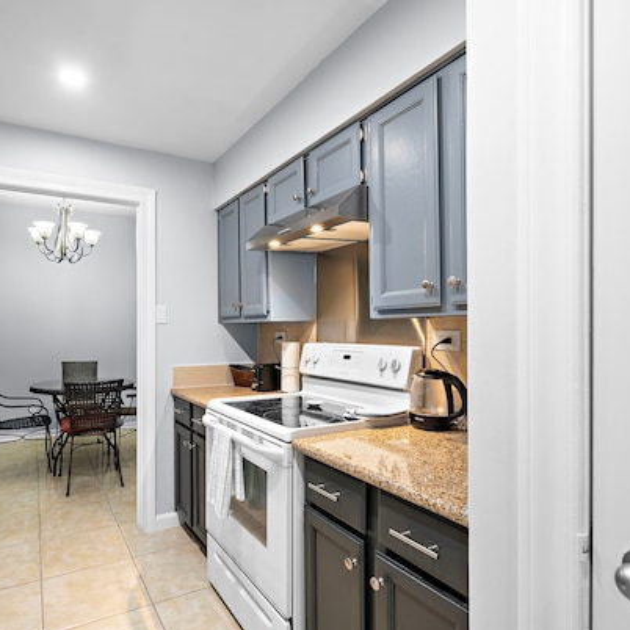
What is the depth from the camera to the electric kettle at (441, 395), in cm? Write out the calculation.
Opposite edges: (436, 368), (436, 430)
Real size parallel to the image plane ~ 22.7 cm
Size in pixels = 430 - 368 = 62 px
Focal length ~ 450 px
Depth = focal length * real size / size in pixels = 450 * 22.7 / 62 = 164.8 cm
